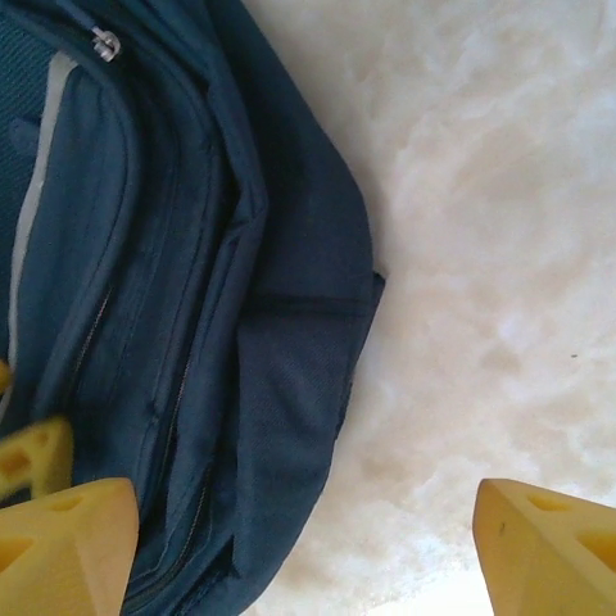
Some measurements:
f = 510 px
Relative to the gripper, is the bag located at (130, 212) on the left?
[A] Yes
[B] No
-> [A]
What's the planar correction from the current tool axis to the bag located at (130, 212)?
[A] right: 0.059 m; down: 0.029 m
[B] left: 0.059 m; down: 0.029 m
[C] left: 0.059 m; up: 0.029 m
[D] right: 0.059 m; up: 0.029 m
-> [C]
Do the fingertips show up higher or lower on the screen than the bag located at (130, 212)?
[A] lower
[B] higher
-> [A]
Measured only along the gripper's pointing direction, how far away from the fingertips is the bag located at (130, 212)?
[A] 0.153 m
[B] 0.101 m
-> [B]
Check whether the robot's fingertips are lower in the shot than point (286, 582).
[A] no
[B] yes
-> [A]
